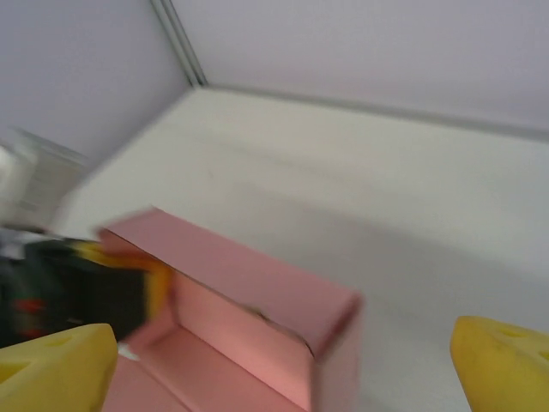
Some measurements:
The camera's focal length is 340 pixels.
camera range to pixel (349, 84) (inches): 20
farther object (pixel (395, 212) | pixel (333, 97)): pixel (333, 97)
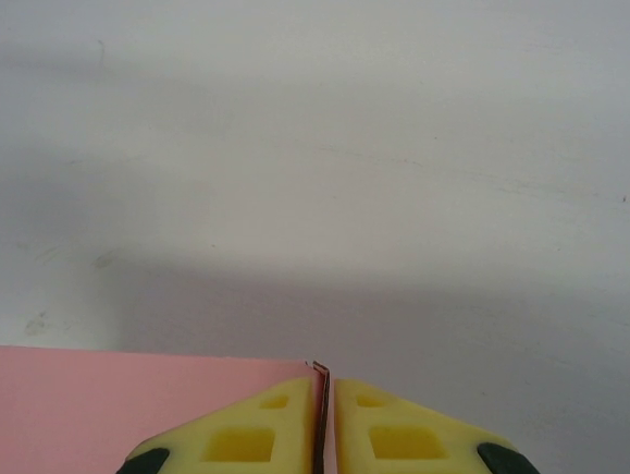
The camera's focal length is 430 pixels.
camera range to pixel (340, 244) (inches): 9
farther object (pixel (322, 101) | pixel (379, 339)): pixel (322, 101)
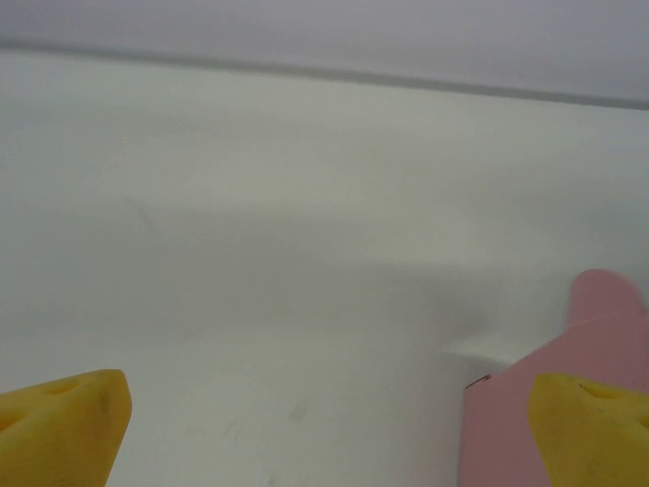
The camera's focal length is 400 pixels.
camera range to pixel (627, 20) (inches): 19
farther object (pixel (579, 197) | pixel (132, 360)): pixel (579, 197)
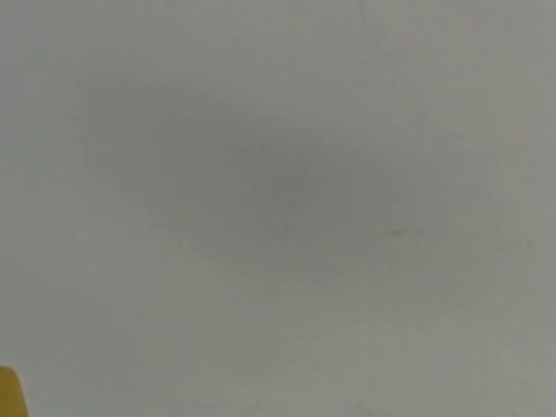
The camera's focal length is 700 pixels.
camera range to pixel (210, 219) (inches): 11
